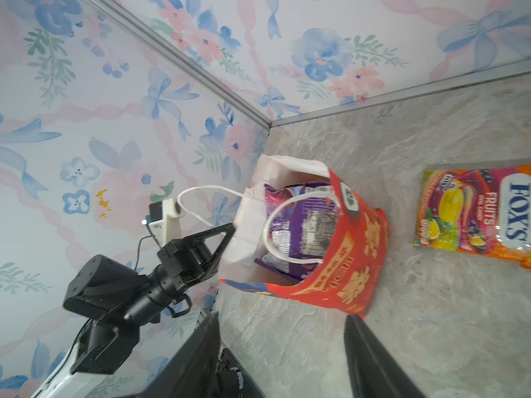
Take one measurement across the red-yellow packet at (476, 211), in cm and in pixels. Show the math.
True span ≈ 12.1 cm
Edge pixels: (475, 254), (479, 169)
Span in pixels = √((479 − 475)² + (254 − 169)²) = 85 px
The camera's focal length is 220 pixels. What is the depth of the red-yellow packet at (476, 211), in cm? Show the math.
Depth = focal length × true span ÷ span in pixels = 220 × 12.1 ÷ 85 = 31.3 cm
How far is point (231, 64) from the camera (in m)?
0.67
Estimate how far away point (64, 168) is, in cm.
55.9
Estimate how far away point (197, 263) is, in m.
0.34
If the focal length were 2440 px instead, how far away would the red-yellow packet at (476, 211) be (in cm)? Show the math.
Depth = focal length × true span ÷ span in pixels = 2440 × 12.1 ÷ 85 = 347.3 cm
